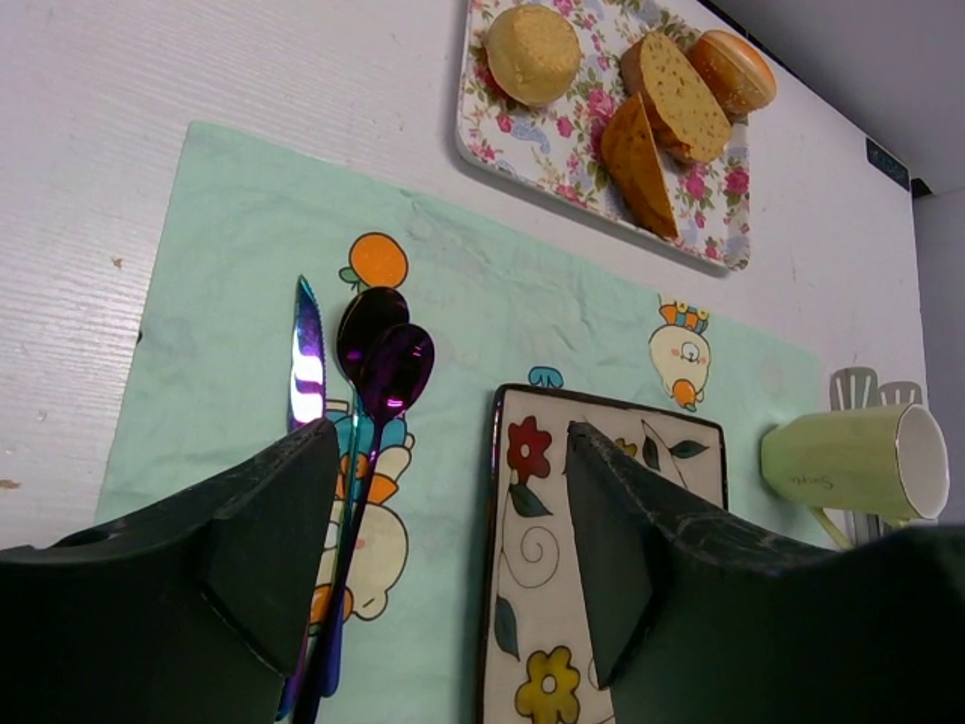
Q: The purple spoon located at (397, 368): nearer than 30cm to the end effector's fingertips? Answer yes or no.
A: yes
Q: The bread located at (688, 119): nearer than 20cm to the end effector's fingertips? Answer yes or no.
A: no
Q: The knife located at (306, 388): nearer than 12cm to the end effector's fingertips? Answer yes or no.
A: no
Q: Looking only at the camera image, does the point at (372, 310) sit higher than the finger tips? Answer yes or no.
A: yes
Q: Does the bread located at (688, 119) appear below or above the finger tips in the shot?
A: above
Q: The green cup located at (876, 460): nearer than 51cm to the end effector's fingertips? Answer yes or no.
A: yes
